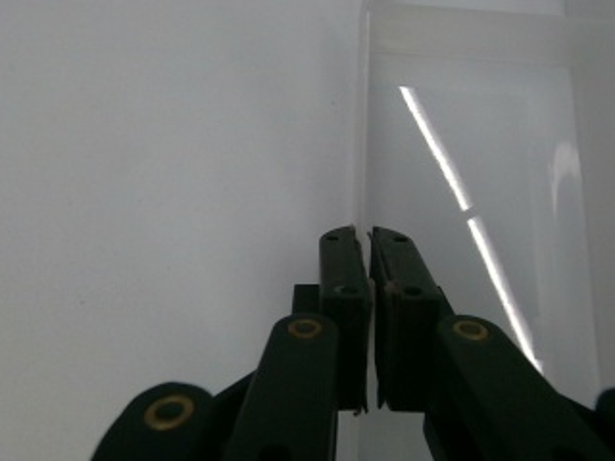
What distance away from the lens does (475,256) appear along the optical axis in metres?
0.116

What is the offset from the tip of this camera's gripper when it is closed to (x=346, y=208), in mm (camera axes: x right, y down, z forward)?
(-1, -13, 7)

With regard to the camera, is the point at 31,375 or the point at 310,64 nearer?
the point at 31,375

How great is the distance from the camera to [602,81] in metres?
0.129

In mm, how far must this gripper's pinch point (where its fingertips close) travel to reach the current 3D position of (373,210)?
16

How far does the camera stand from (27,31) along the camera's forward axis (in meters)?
0.131

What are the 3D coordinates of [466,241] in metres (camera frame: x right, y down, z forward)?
(0.045, 0.003, 0.117)

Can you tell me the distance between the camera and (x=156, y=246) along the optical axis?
11.6 cm

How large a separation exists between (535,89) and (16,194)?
0.157 metres

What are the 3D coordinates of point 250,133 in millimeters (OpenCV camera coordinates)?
(-17, -29, 124)

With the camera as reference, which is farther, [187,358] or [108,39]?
[108,39]

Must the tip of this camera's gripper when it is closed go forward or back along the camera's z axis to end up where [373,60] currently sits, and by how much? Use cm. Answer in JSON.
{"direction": "forward", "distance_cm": 1.8}

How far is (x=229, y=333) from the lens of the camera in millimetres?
111

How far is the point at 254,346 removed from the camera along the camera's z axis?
11.1cm

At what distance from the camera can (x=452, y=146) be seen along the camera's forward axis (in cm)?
12.4

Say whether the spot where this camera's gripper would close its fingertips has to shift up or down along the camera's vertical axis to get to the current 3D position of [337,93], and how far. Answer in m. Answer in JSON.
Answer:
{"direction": "up", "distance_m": 0.048}

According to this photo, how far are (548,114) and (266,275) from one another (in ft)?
0.326

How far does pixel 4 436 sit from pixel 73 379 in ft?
0.067

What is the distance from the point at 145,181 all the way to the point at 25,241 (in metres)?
0.035

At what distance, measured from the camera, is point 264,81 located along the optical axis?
0.128 meters

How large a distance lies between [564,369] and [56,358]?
13.4 centimetres

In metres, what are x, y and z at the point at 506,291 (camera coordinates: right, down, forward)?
(0.055, 0.017, 0.114)

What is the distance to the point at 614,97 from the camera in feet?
0.421
